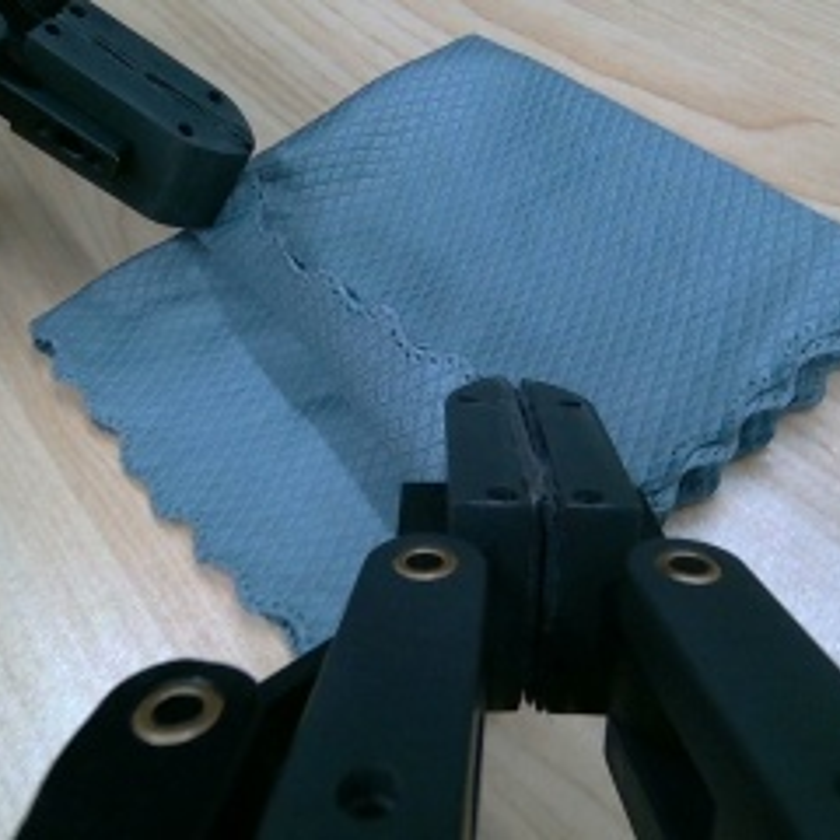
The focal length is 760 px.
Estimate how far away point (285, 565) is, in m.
0.116
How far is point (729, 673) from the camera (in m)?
0.057
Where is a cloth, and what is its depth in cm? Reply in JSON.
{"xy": [481, 232], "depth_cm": 14.7}
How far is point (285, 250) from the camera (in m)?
0.146
